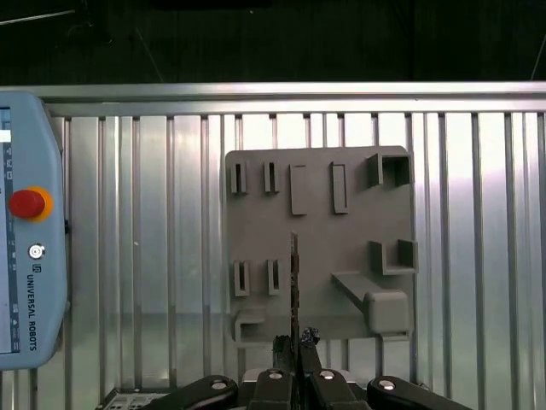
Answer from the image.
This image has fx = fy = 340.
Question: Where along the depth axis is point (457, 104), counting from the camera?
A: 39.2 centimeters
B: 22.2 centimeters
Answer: A

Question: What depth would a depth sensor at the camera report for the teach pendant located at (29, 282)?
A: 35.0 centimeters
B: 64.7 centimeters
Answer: A

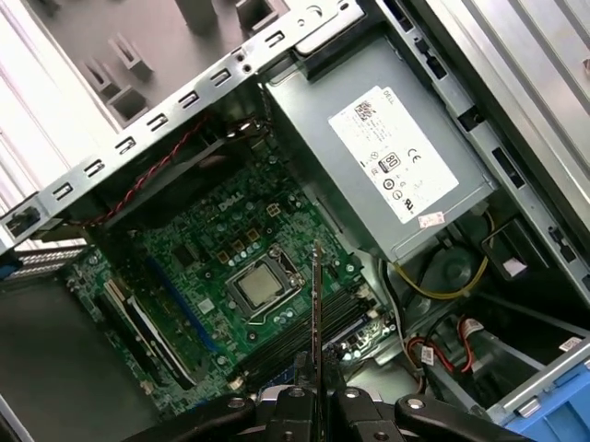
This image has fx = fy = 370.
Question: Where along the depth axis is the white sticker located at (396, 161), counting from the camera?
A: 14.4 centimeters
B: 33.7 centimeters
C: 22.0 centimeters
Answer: C

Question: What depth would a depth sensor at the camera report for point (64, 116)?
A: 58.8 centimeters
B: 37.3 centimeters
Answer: B

